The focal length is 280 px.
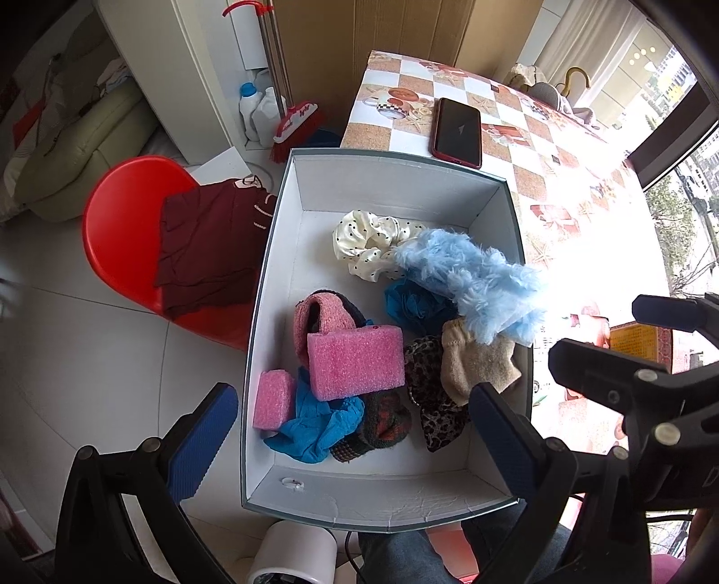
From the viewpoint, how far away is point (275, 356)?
0.23 metres

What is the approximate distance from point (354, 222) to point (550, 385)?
0.25 metres

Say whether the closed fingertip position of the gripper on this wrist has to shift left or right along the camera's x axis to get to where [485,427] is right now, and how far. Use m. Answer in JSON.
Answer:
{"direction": "right", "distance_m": 0.051}

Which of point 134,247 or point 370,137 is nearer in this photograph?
point 370,137

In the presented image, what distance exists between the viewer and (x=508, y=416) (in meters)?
0.08

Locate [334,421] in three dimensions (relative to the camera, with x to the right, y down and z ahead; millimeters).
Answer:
(-12, 77, 175)

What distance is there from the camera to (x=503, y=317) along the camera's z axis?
152mm

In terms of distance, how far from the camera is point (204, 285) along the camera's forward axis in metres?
0.53

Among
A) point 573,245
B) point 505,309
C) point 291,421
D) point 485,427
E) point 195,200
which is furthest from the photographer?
point 195,200

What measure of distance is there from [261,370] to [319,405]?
0.05 metres

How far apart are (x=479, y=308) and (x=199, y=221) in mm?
610

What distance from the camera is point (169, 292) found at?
52.7cm

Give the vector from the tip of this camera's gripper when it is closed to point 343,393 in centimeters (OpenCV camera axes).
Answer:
(-0.6, 2.7, 5.9)

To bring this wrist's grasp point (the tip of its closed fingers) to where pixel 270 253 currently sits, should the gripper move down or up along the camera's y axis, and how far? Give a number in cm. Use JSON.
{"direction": "up", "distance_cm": 7.3}

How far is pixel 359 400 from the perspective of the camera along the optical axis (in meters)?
0.20

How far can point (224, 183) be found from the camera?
1.893 feet

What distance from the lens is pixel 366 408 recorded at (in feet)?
0.63

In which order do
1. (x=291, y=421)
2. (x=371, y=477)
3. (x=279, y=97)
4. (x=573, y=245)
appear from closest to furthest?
(x=291, y=421)
(x=371, y=477)
(x=573, y=245)
(x=279, y=97)

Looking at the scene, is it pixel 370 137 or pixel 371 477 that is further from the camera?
pixel 370 137

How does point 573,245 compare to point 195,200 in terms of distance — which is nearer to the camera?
point 573,245

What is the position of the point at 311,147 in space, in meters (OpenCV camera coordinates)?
(-0.151, -0.584, 0.885)

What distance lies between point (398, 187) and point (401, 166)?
1.17 inches

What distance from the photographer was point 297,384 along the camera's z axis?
0.20 meters

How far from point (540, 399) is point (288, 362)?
245 millimetres

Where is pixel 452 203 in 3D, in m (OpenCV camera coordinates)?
(0.106, -0.109, 0.265)

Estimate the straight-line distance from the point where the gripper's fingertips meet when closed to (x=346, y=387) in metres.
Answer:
0.06

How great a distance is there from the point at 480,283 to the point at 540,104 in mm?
607
